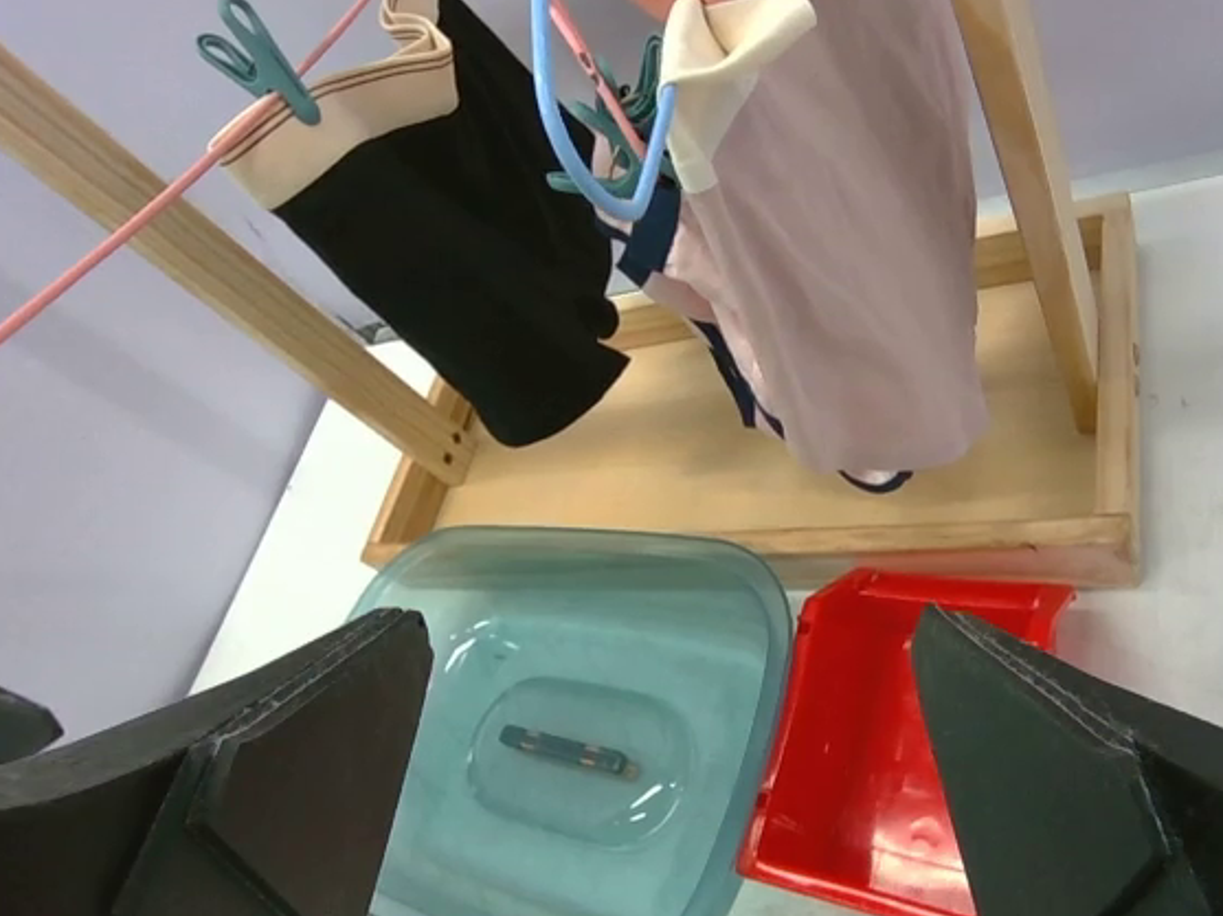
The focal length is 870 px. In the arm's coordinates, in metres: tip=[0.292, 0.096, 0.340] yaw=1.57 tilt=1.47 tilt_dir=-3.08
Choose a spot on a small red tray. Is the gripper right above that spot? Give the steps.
Small red tray: pixel (853, 829)
Spot straight below the gripper: (1024, 902)
Offset right in the picture ≈ -0.077 m
Offset up in the picture ≈ 0.041 m
Picture right, in the arm's axes = (cos(yaw), sin(yaw)) = (cos(1.57), sin(1.57)) = (0.001, 1.000)
Picture up, in the arm's axes = (-sin(yaw), cos(yaw)) = (-1.000, 0.001)
Move = offset right * picture right + offset up * picture up = -0.077 * (0.001, 1.000) + 0.041 * (-1.000, 0.001) = (-0.041, -0.077) m
New position = tip + move = (0.292, 0.096) + (-0.041, -0.077) = (0.251, 0.019) m
Distance to move = sqrt((-0.041)^2 + (-0.077)^2) = 0.087 m
Lined up (within 0.02 m)? 0.087 >= 0.02, so no
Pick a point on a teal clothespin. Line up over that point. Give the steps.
Teal clothespin: pixel (251, 64)
Spot straight below the gripper: (1024, 902)
Offset right in the picture ≈ -0.196 m
Offset up in the picture ≈ 0.305 m
Picture right, in the arm's axes = (cos(yaw), sin(yaw)) = (cos(1.57), sin(1.57)) = (0.001, 1.000)
Picture up, in the arm's axes = (-sin(yaw), cos(yaw)) = (-1.000, 0.001)
Move = offset right * picture right + offset up * picture up = -0.196 * (0.001, 1.000) + 0.305 * (-1.000, 0.001) = (-0.305, -0.196) m
New position = tip + move = (0.292, 0.096) + (-0.305, -0.196) = (-0.013, -0.100) m
Distance to move = sqrt((-0.305)^2 + (-0.196)^2) = 0.363 m
Lined up to begin with (within 0.02 m)? 0.363 >= 0.02, so no
